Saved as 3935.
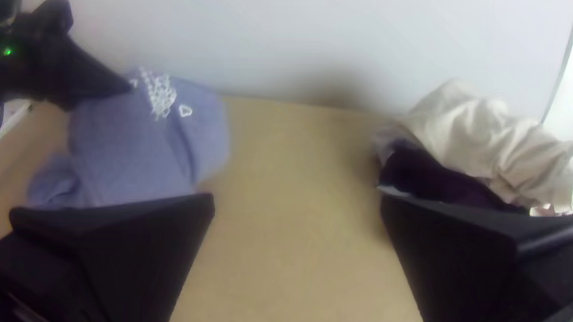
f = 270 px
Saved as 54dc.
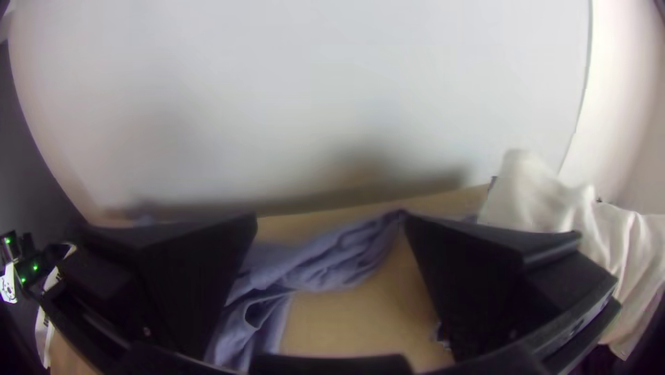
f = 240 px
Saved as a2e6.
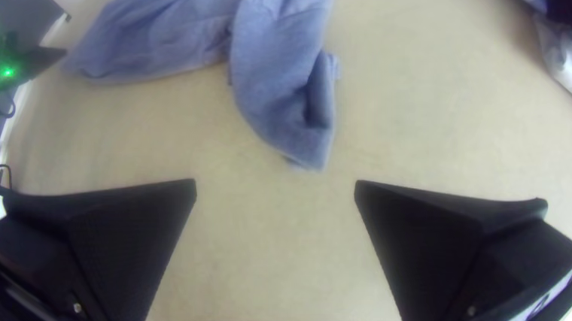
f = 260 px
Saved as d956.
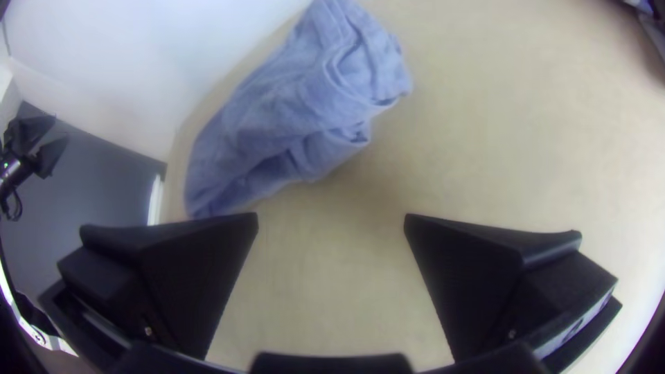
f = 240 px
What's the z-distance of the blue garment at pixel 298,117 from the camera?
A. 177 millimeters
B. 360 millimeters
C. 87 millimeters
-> A
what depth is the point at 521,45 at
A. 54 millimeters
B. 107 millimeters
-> B
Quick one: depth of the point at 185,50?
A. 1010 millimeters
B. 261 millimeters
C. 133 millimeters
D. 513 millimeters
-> D
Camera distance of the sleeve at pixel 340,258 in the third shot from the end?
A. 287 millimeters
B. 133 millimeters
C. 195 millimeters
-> A
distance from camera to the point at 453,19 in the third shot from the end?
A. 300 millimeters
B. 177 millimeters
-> A
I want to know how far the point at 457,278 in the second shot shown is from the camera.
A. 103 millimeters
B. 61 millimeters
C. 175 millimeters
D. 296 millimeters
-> B
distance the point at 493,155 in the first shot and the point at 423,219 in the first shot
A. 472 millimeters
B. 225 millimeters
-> B
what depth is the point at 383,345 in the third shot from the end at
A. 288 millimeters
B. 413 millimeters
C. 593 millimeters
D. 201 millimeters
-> D
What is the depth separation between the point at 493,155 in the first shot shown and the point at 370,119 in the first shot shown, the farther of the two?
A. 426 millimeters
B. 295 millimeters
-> B
